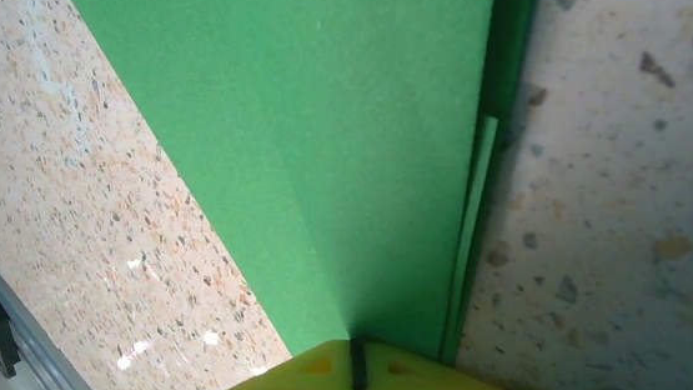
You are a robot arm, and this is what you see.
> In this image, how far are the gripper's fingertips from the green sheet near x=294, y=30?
6.3 centimeters
